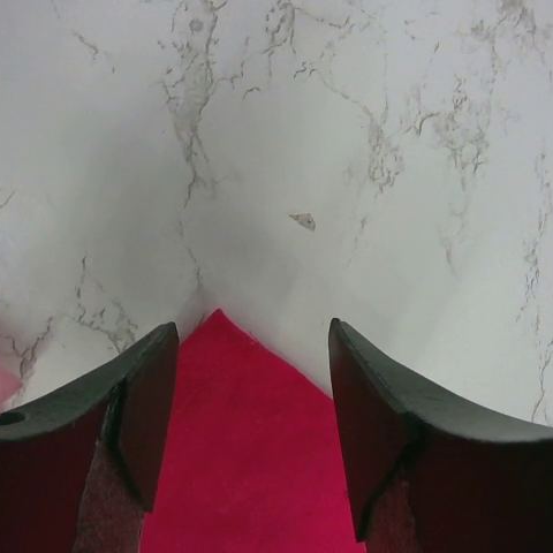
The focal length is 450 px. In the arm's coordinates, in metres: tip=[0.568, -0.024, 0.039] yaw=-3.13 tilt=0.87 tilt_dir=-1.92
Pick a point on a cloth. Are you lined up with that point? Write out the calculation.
Cloth: at (254, 472)
Going straight down, the gripper lands at: (233, 325)
Gap right in the picture ≈ 0.009 m
Gap up in the picture ≈ -0.060 m
Picture right, in the arm's axes = (cos(yaw), sin(yaw)) = (cos(-3.13), sin(-3.13)) = (-1.000, -0.012)
Picture up, in the arm's axes = (-sin(yaw), cos(yaw)) = (0.012, -1.000)
Move = gap right × picture right + gap up × picture up = 0.009 × (-1.000, -0.012) + (-0.060) × (0.012, -1.000) = (-0.010, 0.060) m
Goal = tip + move = (0.568, -0.024) + (-0.010, 0.060) = (0.558, 0.036) m
Length of the move = √((-0.010)² + 0.060²) = 0.061 m
Lined up (within 0.02 m)? 0.061 ≥ 0.02, so no
